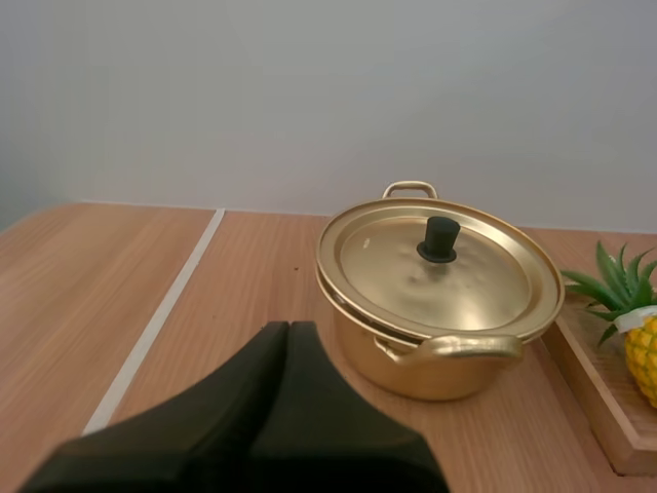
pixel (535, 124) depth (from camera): 43.0 cm
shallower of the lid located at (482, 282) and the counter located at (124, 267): The lid
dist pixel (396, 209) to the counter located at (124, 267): 26.3 cm
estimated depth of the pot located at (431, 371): 23.5 cm
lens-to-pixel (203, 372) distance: 28.0 cm
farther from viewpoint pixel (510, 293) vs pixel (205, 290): Pixel (205, 290)
